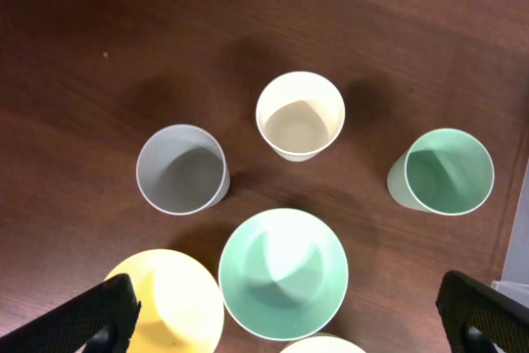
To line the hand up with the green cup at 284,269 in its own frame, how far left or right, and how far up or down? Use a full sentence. To line the gripper up with the green cup at 284,269 in its own frame, it should move 0.6cm left and 16.5cm down.
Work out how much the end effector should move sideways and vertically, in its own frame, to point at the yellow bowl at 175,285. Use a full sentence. The sideways and vertical offset from the gripper's axis to the yellow bowl at 175,285 is 12.2cm left and 17.9cm down.
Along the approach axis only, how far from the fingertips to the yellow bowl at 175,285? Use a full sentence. The forward distance from the fingertips along the gripper's axis to the yellow bowl at 175,285 is 18.0cm.
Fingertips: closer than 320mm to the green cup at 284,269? Yes
